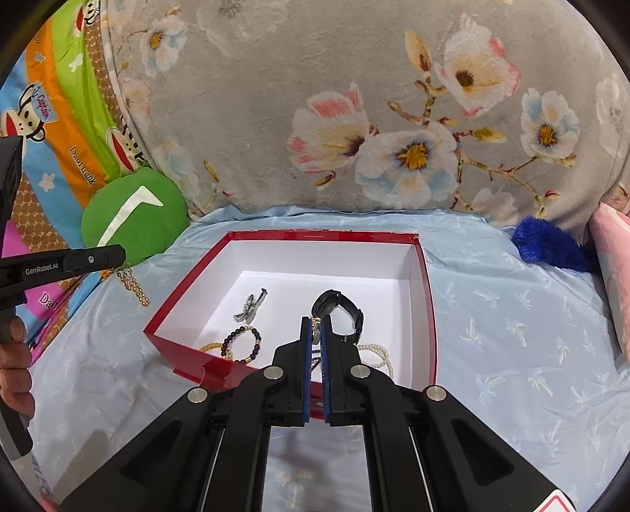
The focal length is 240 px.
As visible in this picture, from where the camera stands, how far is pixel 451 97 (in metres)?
0.305

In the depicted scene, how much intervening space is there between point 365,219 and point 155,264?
0.549m

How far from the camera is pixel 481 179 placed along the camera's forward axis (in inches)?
15.95

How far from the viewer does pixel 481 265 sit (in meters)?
0.371

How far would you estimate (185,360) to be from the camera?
0.244 meters

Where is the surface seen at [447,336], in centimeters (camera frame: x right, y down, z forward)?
(18.2, 10.1, 29.6)

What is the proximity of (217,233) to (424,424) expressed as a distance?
624mm

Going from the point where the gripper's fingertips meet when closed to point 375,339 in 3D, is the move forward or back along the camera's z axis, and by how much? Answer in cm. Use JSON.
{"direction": "forward", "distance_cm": 18.1}

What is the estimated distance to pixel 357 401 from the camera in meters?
0.066

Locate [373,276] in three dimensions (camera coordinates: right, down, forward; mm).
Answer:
(95, 20, 405)

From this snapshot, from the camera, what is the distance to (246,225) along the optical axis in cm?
60.7

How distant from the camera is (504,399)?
7.75 inches

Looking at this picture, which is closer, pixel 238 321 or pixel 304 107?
pixel 238 321

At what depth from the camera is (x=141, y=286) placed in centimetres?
47.7

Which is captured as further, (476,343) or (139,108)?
(139,108)

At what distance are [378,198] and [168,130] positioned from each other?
56.5 cm

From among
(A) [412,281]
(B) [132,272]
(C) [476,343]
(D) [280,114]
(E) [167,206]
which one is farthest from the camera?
(E) [167,206]

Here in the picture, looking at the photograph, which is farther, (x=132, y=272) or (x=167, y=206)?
(x=167, y=206)

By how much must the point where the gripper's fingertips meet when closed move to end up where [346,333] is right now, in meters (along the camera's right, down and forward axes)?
(0.039, 0.059, 0.197)

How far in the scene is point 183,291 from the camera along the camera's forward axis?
31.8 centimetres

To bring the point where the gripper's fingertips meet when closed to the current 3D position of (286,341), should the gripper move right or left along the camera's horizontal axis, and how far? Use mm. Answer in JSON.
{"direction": "left", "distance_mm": 43}

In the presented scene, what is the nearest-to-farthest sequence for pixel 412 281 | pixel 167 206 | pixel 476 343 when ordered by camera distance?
pixel 476 343
pixel 412 281
pixel 167 206

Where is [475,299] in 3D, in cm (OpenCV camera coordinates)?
(26.0, 5.7, 33.7)

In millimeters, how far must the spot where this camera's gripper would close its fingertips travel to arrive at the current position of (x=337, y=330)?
213

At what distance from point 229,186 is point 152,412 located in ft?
1.747

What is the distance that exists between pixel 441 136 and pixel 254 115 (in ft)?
1.229
